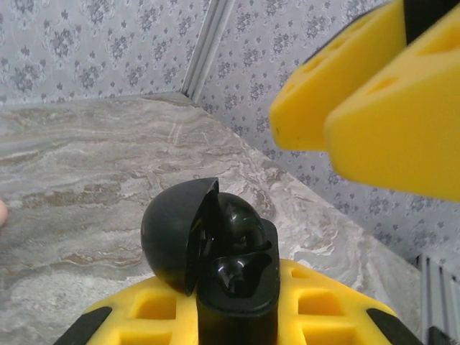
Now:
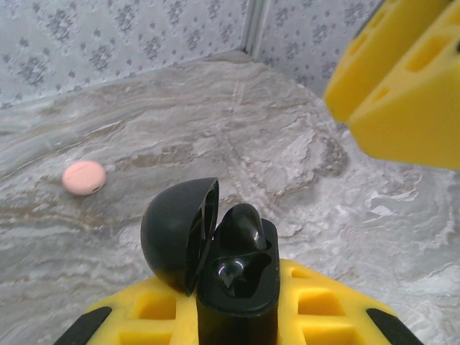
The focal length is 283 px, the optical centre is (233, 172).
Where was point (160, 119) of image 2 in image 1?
[87, 153]
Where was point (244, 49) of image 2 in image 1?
[185, 93]
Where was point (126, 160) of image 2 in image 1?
[37, 196]
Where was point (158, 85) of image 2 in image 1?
[90, 116]
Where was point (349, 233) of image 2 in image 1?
hidden
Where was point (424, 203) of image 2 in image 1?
[339, 257]
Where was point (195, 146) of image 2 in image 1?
[122, 187]
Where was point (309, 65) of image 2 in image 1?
[245, 117]
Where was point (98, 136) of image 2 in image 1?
[5, 164]
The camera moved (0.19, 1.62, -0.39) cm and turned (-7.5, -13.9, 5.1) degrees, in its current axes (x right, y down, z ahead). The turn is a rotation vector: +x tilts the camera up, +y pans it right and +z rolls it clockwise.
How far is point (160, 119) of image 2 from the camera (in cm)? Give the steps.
Match in image 1: (87, 153)
Lens distortion: small
Corrected for the turn = (87, 153) rotated by (7.5, 13.9, -5.1) degrees = (162, 128)
Shift in y = 128 - 119 = 9 px, too small to triangulate
Depth ≈ 48.5 cm
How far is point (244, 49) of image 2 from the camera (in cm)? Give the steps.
Match in image 1: (185, 93)
Lens distortion: small
Corrected for the turn = (185, 93) rotated by (7.5, 13.9, -5.1) degrees = (245, 54)
Shift in y = 54 - 49 = 5 px, too small to triangulate
Depth ≈ 81.4 cm
